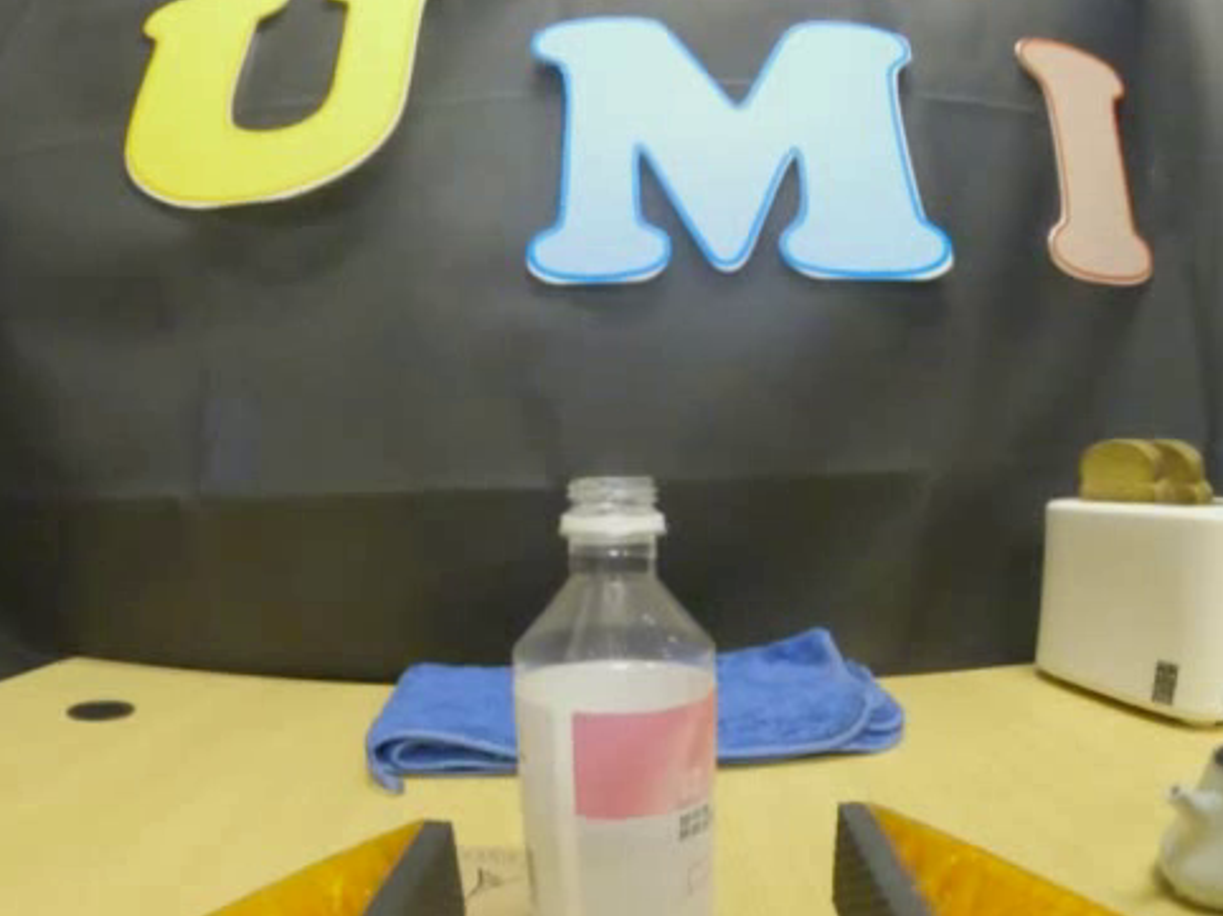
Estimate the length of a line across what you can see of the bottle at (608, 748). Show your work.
True span ≈ 5.8 cm
Edge pixels: (518, 748), (714, 748)
Apparent span = 714 − 518 = 196 px
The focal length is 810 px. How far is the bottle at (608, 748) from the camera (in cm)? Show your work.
Distance from the camera = focal length × true span ÷ apparent span = 810 × 5.8 ÷ 196 = 24.0 cm
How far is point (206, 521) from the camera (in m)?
0.652
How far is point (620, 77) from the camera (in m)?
0.671
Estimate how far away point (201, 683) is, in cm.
64.2
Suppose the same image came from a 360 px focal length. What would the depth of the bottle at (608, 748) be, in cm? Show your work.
Distance from the camera = focal length × true span ÷ apparent span = 360 × 5.8 ÷ 196 = 10.7 cm
